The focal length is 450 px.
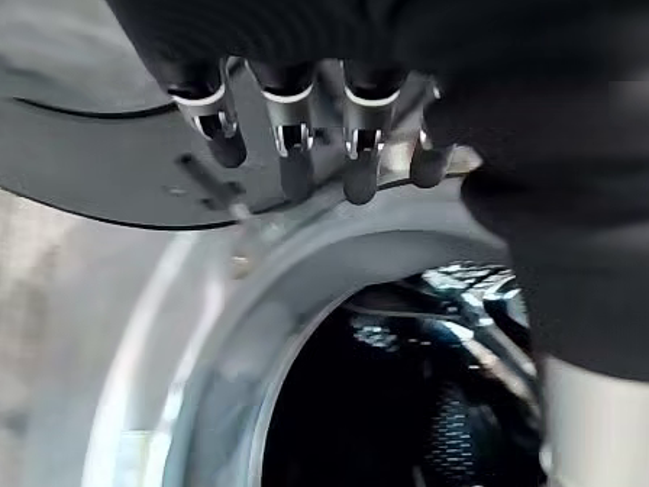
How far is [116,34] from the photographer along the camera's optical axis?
7.81 inches

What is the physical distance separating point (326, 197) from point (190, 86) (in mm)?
148

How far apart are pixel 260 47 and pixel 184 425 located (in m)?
0.280

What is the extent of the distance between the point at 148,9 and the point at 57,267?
1.623 ft

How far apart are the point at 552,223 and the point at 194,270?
295 millimetres

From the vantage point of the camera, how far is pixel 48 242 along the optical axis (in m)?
0.516

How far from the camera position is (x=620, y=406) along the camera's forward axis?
0.220 ft

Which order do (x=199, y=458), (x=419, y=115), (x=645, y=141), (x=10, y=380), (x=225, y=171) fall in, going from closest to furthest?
(x=645, y=141), (x=419, y=115), (x=225, y=171), (x=199, y=458), (x=10, y=380)

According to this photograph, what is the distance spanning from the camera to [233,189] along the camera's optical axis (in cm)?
25.6

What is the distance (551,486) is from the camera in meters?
0.086

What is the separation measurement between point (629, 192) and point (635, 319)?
0.018 metres

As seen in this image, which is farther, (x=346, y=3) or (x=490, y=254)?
(x=490, y=254)

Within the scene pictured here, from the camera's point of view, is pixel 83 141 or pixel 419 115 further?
pixel 83 141

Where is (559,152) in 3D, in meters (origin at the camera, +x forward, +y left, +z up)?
(0.055, -0.029, 0.011)

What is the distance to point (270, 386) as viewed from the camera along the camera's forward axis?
1.053 ft

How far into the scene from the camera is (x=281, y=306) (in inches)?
11.63

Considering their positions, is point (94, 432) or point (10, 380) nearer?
point (94, 432)

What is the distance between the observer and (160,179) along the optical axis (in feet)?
0.863

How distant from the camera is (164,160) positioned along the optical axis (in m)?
0.254

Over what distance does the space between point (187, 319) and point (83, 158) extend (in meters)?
0.122

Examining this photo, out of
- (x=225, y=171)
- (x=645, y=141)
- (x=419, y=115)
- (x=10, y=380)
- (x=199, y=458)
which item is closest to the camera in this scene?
(x=645, y=141)

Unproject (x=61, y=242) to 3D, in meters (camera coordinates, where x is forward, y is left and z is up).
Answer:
(0.509, 0.287, 0.000)

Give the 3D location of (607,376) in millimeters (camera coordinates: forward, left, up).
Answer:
(66, -43, -20)
